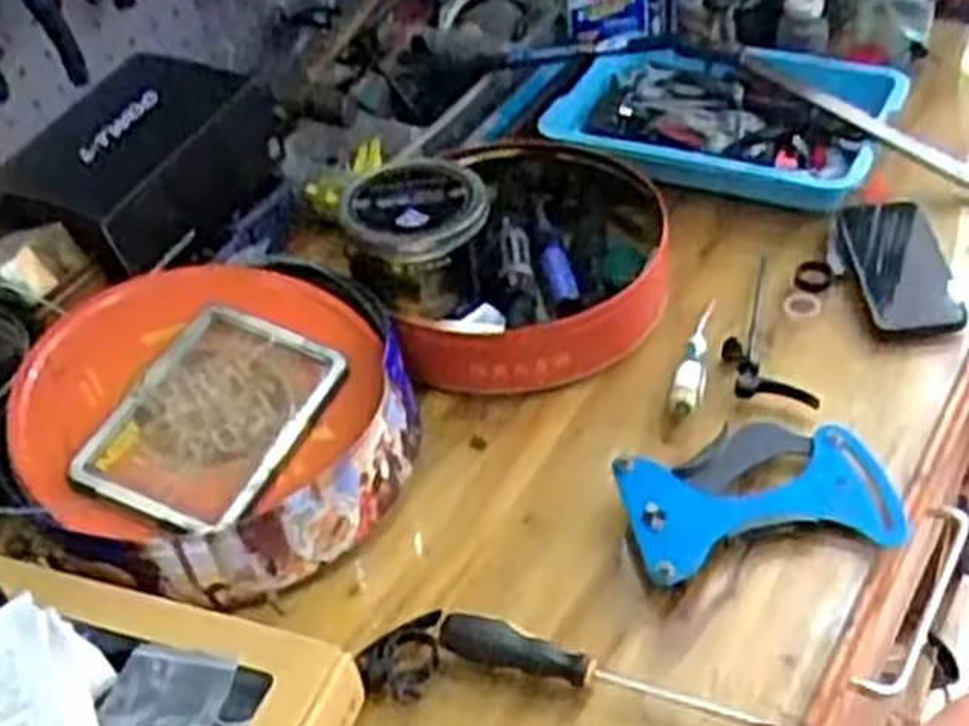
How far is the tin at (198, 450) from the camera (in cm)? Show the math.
Endpoints: (3, 432), (421, 432)
True size ≈ 30.4 cm
Apparent size = 421 - 3 = 418 px
Focal length ≈ 1190 px
Depth = focal length × true size / apparent size = 1190 × 30.4 / 418 = 86.5 cm
